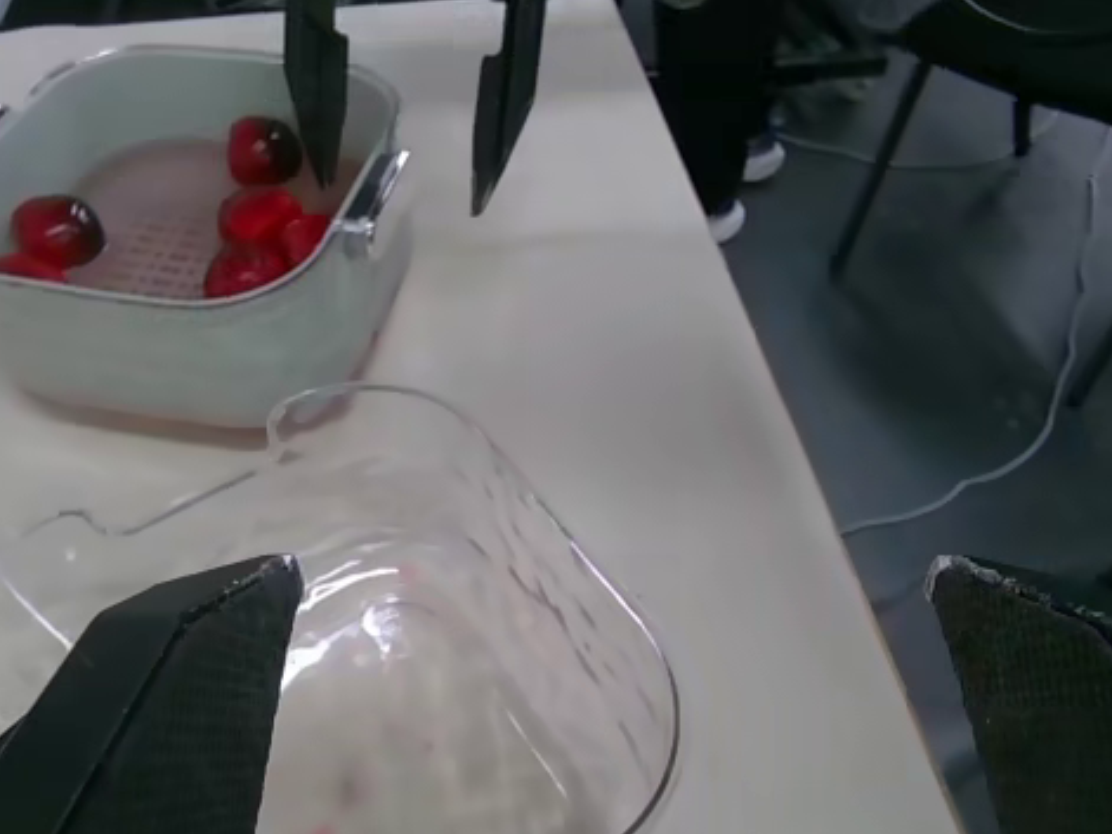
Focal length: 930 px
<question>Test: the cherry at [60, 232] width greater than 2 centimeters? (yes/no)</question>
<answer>yes</answer>
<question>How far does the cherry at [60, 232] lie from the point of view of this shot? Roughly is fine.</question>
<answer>From the lens, the cherry at [60, 232] is about 35 centimeters away.</answer>
